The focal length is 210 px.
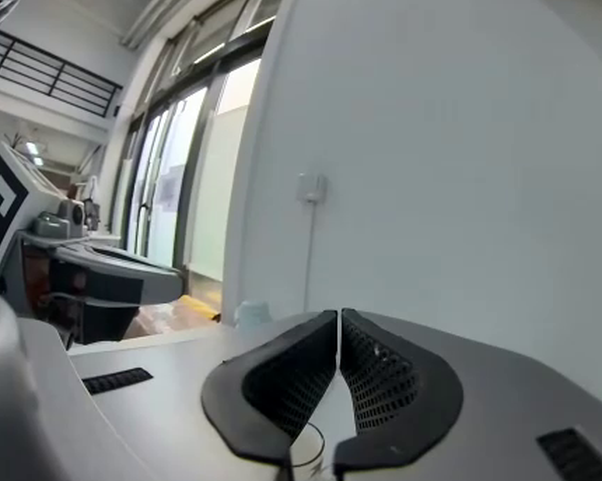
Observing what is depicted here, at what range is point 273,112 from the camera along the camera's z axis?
2.483 ft

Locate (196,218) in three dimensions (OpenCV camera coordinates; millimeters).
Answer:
(-796, -148, 1566)

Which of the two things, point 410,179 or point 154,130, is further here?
point 154,130

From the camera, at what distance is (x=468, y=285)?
42.0 centimetres

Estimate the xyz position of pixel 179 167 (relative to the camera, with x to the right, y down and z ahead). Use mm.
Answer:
(-1097, -616, 1729)

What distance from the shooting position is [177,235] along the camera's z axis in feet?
5.17

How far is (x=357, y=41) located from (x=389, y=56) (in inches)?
6.73

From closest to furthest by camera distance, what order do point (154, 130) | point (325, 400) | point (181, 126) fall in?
point (325, 400) < point (181, 126) < point (154, 130)

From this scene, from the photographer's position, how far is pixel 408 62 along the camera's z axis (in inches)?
18.80

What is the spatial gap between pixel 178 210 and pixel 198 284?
1.927 ft

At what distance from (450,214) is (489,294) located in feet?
0.74

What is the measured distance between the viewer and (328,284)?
0.63m

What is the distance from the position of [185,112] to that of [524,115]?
2.53m

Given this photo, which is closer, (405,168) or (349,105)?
(405,168)

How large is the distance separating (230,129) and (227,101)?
338mm

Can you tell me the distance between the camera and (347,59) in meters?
0.59

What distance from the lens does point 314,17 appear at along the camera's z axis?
2.217 ft

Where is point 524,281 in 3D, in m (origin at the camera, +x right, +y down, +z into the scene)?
(0.522, 0.124, 0.342)

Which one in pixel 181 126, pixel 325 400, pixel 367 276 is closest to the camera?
pixel 325 400

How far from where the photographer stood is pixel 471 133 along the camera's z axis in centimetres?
40.2

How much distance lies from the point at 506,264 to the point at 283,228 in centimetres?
65.2

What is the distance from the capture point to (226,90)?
5.044ft

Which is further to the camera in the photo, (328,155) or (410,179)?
(328,155)
